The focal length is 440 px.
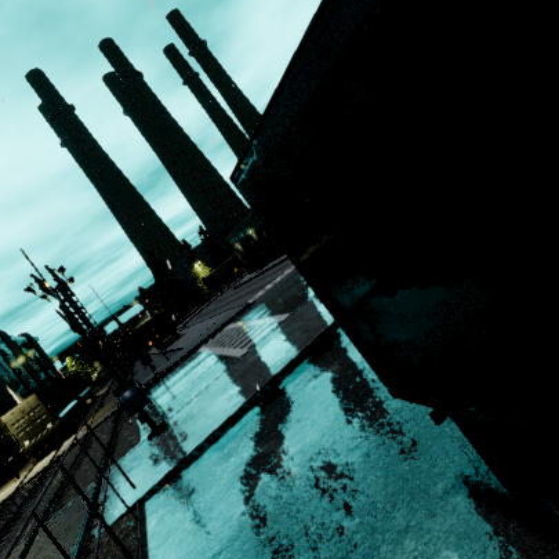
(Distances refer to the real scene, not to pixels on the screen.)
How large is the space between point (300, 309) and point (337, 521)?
1127 centimetres

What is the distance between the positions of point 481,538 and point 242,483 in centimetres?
462

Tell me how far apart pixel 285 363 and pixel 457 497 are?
23.5 ft

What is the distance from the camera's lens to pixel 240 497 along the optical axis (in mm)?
7504

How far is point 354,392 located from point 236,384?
547 centimetres

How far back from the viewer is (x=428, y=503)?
16.2ft

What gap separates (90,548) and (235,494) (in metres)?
3.83

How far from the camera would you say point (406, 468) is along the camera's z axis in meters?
5.66

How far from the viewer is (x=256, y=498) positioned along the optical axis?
722cm

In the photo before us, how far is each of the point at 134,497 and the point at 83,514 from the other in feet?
9.15

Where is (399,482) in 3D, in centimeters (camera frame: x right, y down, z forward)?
(145, 241, 553)

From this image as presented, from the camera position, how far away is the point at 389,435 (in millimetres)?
6520

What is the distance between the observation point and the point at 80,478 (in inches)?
696

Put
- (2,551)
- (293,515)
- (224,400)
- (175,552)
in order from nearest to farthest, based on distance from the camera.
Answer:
1. (293,515)
2. (175,552)
3. (224,400)
4. (2,551)

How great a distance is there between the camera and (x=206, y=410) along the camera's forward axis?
511 inches

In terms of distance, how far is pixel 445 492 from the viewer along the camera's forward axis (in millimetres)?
4902

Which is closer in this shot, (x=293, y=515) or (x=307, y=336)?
(x=293, y=515)

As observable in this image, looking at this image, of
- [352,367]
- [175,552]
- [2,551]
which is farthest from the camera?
[2,551]

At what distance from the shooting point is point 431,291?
291cm

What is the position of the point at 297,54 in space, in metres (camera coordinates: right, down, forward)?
(0.11, -1.29, 2.43)

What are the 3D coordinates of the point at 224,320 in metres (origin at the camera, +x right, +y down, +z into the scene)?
(-4.09, 3.05, 33.60)

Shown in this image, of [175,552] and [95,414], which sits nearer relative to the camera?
[175,552]

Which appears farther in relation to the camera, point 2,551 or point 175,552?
point 2,551
